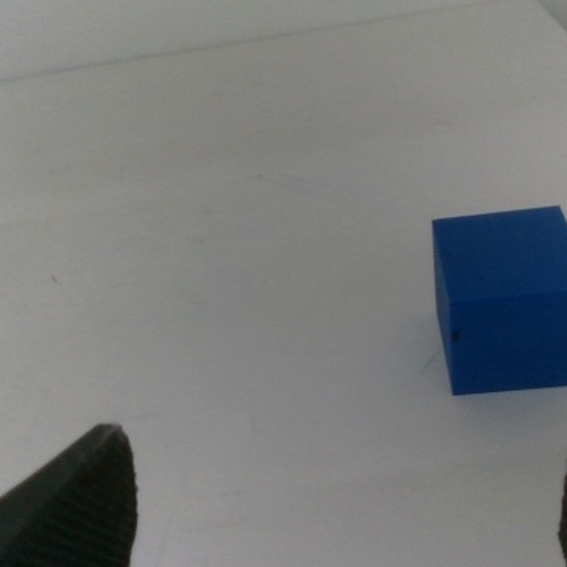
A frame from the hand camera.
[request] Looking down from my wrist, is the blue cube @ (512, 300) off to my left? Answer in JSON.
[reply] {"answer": false}
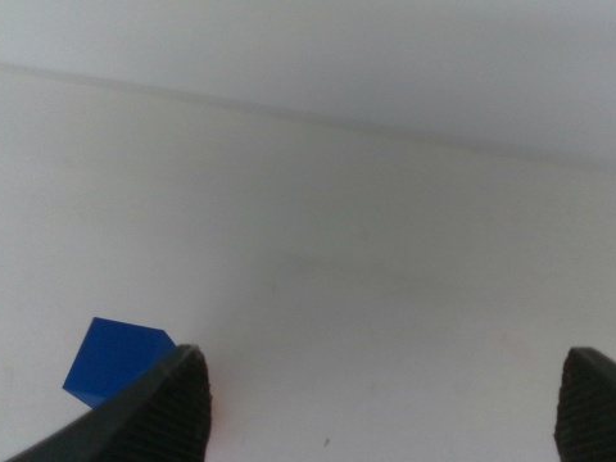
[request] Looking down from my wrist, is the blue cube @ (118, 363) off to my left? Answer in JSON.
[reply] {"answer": true}
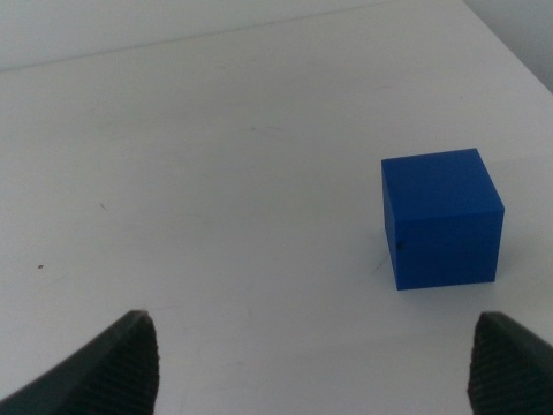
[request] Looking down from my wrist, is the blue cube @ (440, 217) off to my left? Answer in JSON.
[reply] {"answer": false}
